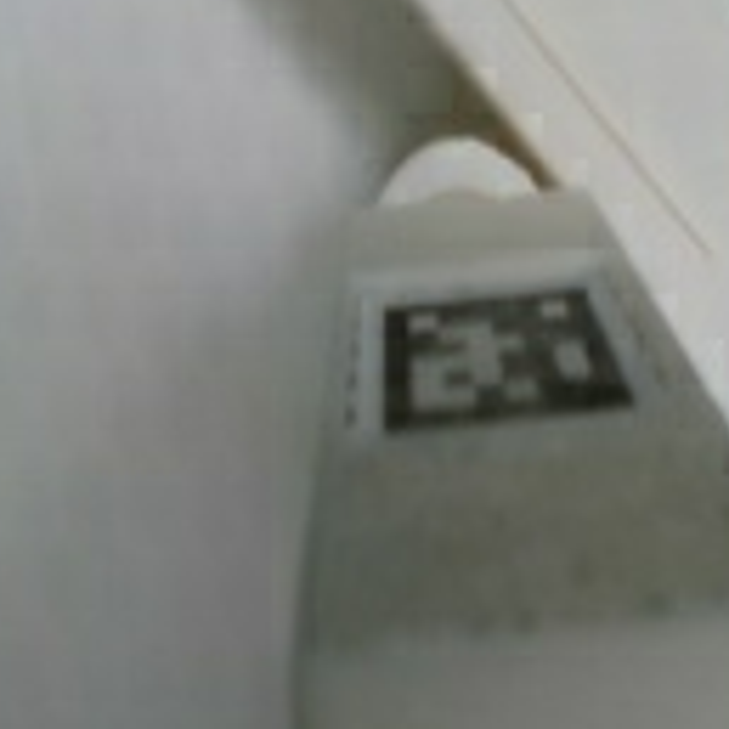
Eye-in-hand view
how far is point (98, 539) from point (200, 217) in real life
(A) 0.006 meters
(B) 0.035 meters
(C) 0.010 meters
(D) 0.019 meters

B

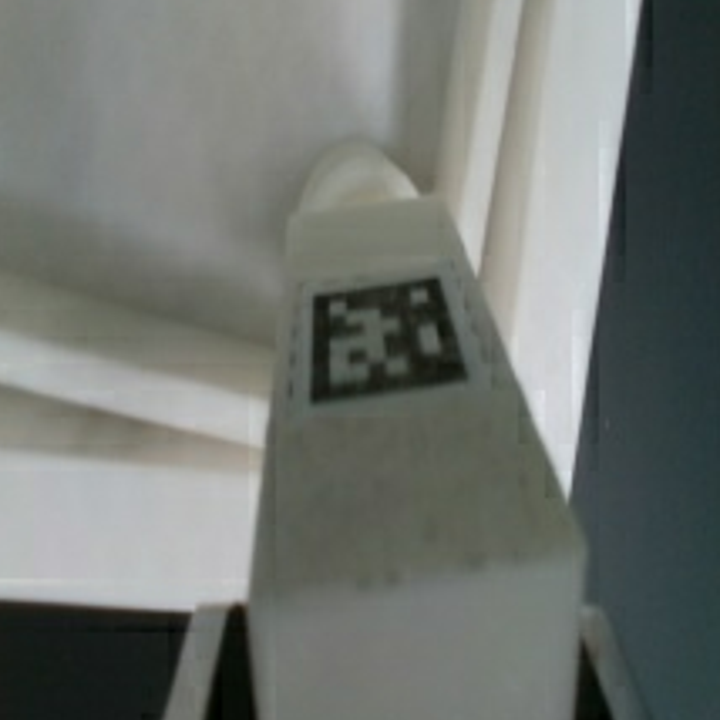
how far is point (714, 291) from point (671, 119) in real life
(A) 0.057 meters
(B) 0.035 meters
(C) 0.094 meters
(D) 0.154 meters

B

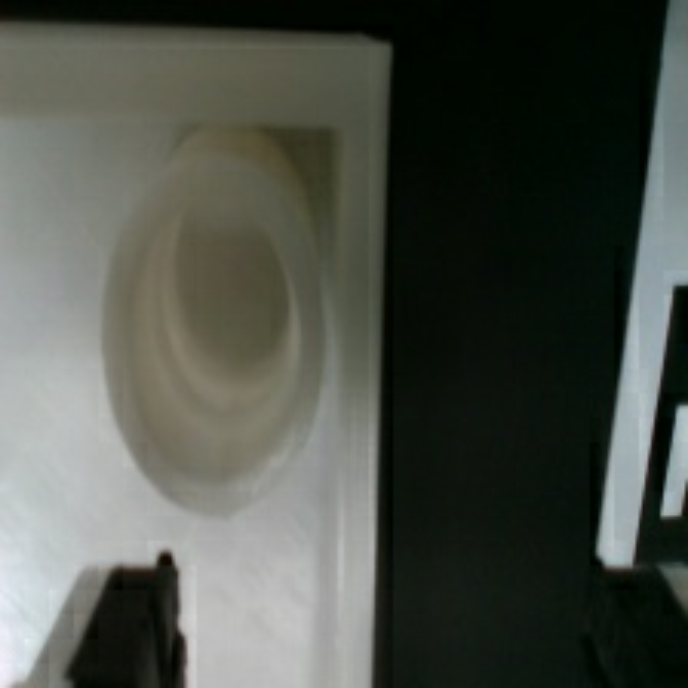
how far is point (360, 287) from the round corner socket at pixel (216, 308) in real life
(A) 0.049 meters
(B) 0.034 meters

B

